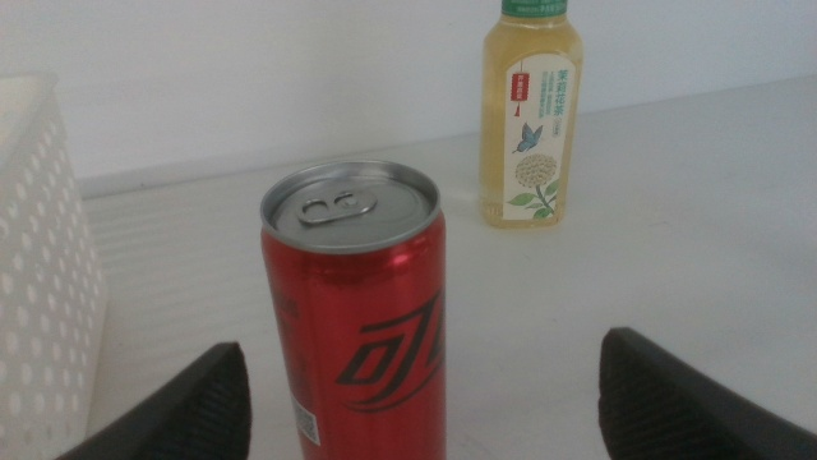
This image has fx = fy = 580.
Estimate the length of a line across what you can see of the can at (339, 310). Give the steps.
Real size ≈ 5.3 cm
Endpoints: (275, 310), (443, 310)
Size in pixels = 443 - 275 = 168 px
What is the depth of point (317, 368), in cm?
17.8
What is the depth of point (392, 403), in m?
0.19
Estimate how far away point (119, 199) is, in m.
0.50
